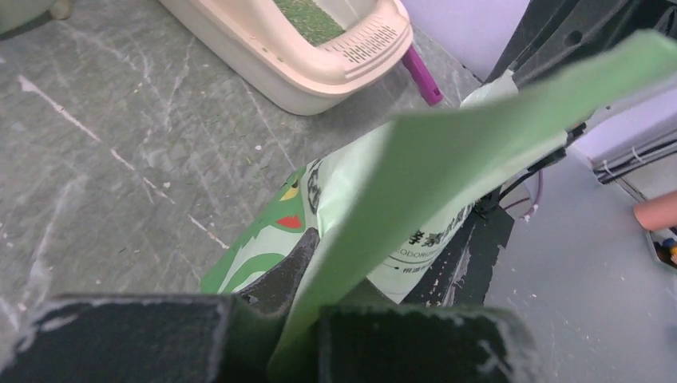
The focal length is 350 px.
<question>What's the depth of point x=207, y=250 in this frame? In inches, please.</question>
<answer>The z-distance from the camera to point x=207, y=250 is 13.2 inches.</answer>
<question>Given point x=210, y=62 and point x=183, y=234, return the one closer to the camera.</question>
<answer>Point x=210, y=62 and point x=183, y=234 differ in depth, and the closer of them is point x=183, y=234.</answer>
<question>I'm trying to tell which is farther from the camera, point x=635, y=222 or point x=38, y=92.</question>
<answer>Between point x=635, y=222 and point x=38, y=92, the more distant from the lens is point x=635, y=222.</answer>
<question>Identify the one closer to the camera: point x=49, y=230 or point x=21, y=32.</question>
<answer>From the camera's viewpoint, the closer of point x=49, y=230 and point x=21, y=32 is point x=49, y=230.</answer>
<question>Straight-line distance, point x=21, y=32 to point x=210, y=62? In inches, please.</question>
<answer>The Euclidean distance from point x=21, y=32 to point x=210, y=62 measures 7.3 inches.</answer>
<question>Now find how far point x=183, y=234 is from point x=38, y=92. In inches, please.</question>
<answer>Measured in 3D, the distance from point x=38, y=92 to point x=183, y=234 is 7.9 inches.</answer>
